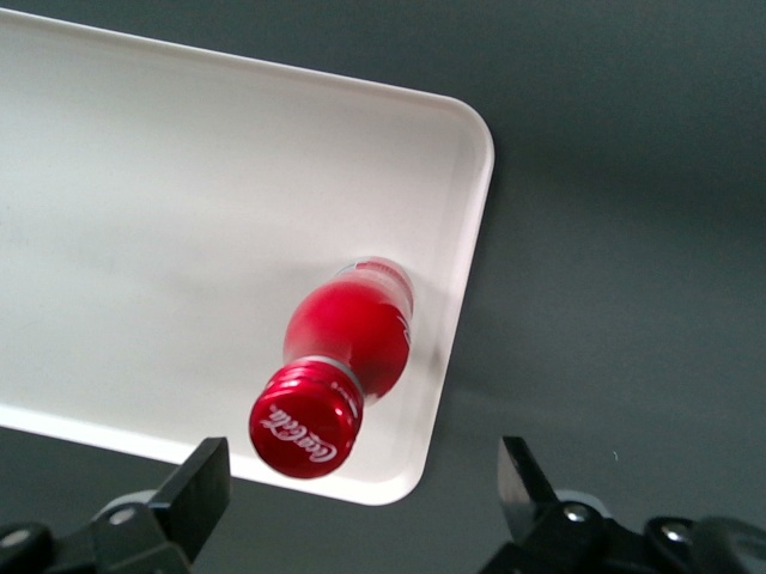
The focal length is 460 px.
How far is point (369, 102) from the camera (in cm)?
28.5
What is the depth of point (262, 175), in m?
0.294
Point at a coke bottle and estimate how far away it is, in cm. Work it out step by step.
Position in the image: (351, 336)
Edge pixels: (283, 340), (386, 391)
Span in the image = sqrt((386 - 283)**2 + (391 - 340)**2) = 115 px
Physical span ~ 4.5 cm
Depth = focal length * physical span / span in the image = 460 * 4.5 / 115 = 18.0 cm
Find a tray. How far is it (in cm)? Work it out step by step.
Position in the image: (181, 227)
Edge pixels: (172, 460), (252, 60)
Span in the image = sqrt((252 - 172)**2 + (460 - 60)**2) = 408 px
Physical span ~ 27.5 cm
Depth = focal length * physical span / span in the image = 460 * 27.5 / 408 = 31.0 cm
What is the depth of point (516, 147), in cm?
28.6
